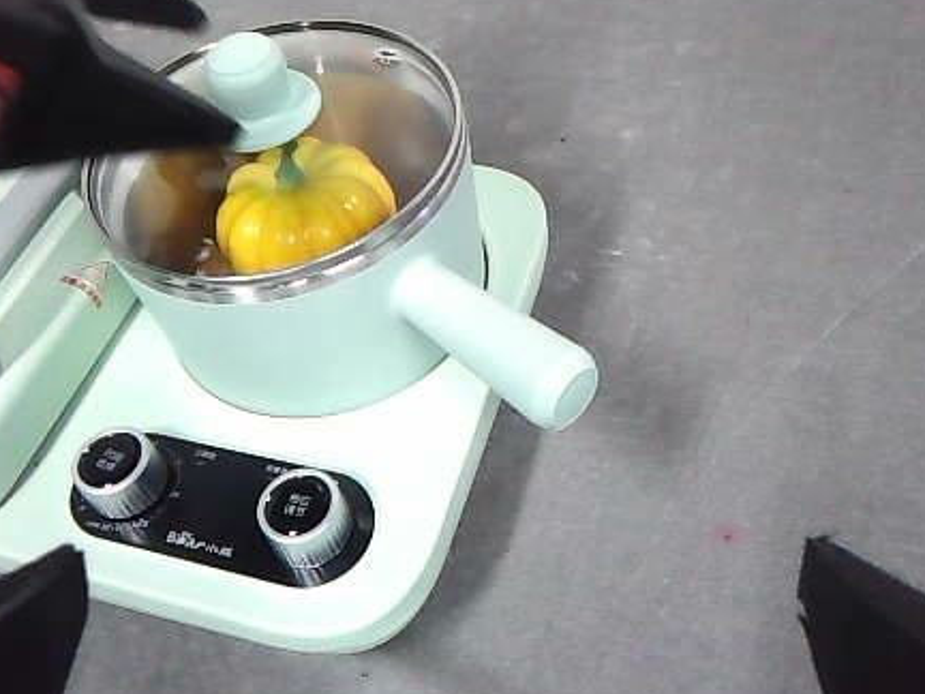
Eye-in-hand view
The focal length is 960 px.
What 3D move, in the hand's own frame, puts the fingertips on the lid at x=382, y=80?
2.6 cm left, 2.7 cm up and 33.4 cm forward
lateral delta fingertips to the pumpkin at x=302, y=202
6.1 cm left
How long is a straight line from the fingertips to the steamer at x=339, y=337?
around 26.0 cm
How much farther forward along the gripper's pointing direction is the pumpkin at x=302, y=202 than the fingertips?
around 31.3 cm
